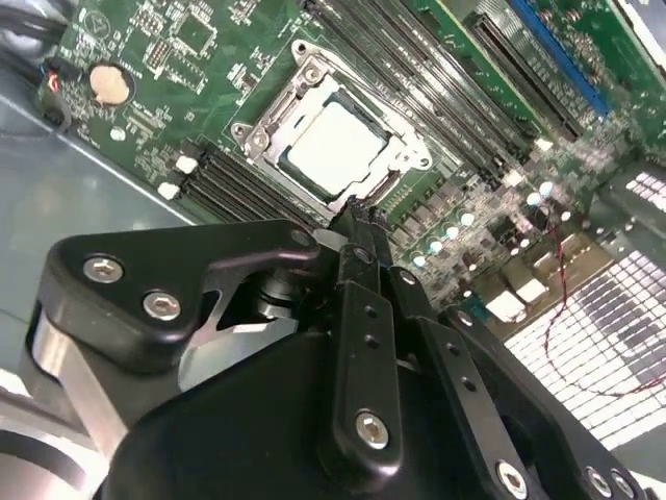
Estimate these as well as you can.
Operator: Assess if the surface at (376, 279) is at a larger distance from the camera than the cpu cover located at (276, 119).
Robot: No
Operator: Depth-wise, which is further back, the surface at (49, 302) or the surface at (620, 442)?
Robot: surface at (620, 442)
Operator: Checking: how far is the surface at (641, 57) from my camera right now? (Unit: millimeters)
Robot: 155
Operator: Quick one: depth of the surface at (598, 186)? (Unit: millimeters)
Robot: 254
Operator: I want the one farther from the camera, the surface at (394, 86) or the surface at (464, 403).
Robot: surface at (394, 86)
